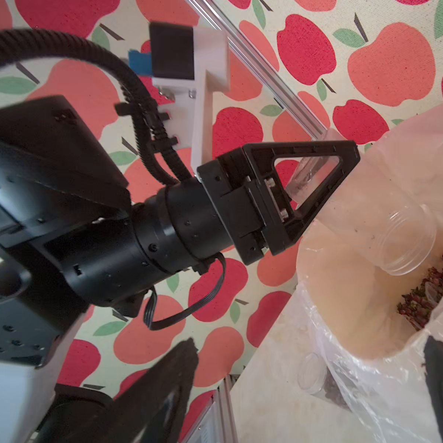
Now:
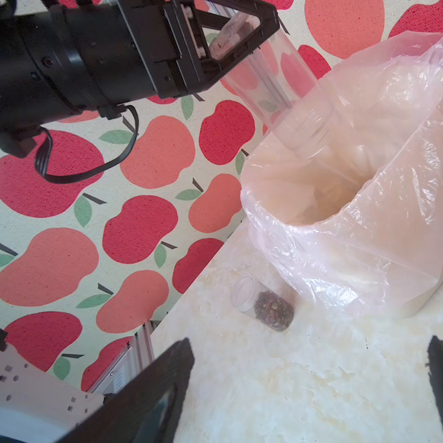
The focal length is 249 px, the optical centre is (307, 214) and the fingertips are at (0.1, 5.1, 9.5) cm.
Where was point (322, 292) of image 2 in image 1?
[392, 436]
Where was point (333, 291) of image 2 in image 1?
[407, 439]
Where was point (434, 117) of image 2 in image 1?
out of view
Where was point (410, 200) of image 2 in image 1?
out of view
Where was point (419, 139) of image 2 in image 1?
out of view
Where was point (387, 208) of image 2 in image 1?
out of view
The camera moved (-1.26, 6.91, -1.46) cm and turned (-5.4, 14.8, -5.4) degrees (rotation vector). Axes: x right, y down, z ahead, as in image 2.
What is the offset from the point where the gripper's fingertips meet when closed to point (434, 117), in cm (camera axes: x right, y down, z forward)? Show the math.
Same point in image 1: out of view, so can't triangulate
Estimated depth ≈ 19.4 cm
Right of the camera ≈ 9.8 cm
Down from the camera ≈ -7.1 cm
Offset = (right, down, depth) − fingertips = (9.8, -7.1, 19.4) − (0.1, 5.1, 9.5) = (9.7, -12.2, 9.9) cm
Would the fingertips close on that exact spot? no
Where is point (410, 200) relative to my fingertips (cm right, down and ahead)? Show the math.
Same point in image 1: out of view, so can't triangulate
Estimated depth ≈ 18.5 cm
Right of the camera = (x − centre x) × depth / focal length = (410 − 307) × 18.5 / 249 = 7.7 cm
Down from the camera = (y − centre y) × depth / focal length = (200 − 214) × 18.5 / 249 = -1.0 cm
Offset = (right, down, depth) − fingertips = (7.7, -1.0, 18.5) − (0.1, 5.1, 9.5) = (7.6, -6.1, 9.0) cm
Would the fingertips close on that exact spot? no
